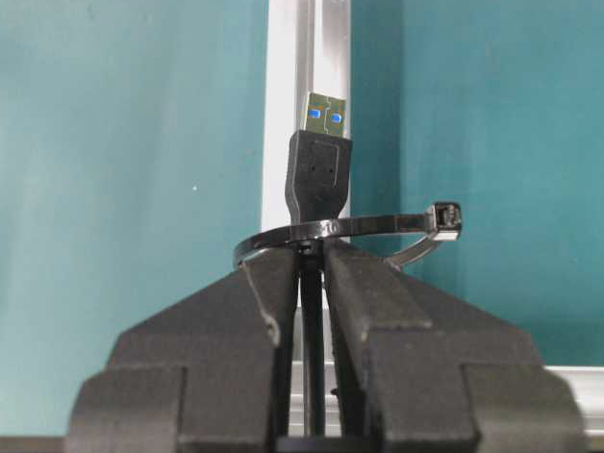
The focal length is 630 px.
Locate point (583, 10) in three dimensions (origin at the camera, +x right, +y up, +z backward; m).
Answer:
(0.121, 0.093, -0.271)

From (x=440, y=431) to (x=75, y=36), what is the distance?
257 mm

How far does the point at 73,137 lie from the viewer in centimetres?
25.8

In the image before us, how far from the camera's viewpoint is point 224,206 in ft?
0.81

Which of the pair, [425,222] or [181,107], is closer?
[425,222]

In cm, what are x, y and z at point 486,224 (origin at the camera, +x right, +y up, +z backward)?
(7.1, 0.1, -24.3)

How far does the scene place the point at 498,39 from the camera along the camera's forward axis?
0.879 ft

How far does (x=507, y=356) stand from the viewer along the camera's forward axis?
3.03 inches

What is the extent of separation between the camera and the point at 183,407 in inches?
2.71

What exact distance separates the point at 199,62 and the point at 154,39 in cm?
2.3

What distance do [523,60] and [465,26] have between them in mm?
29

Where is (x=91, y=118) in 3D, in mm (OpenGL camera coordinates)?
(-87, 45, -260)

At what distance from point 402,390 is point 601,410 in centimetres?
15.5

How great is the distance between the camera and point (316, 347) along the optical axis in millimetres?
157

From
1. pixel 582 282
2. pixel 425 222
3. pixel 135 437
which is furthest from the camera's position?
pixel 582 282

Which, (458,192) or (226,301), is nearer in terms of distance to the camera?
(226,301)

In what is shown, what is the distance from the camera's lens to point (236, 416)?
68 millimetres

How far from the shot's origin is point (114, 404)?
69mm

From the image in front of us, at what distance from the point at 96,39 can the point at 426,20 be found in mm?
143

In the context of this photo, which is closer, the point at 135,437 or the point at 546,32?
the point at 135,437

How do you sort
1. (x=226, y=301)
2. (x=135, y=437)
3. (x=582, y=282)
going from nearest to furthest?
1. (x=135, y=437)
2. (x=226, y=301)
3. (x=582, y=282)

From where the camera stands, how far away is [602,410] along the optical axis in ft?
0.65

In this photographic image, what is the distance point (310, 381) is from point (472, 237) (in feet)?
0.37
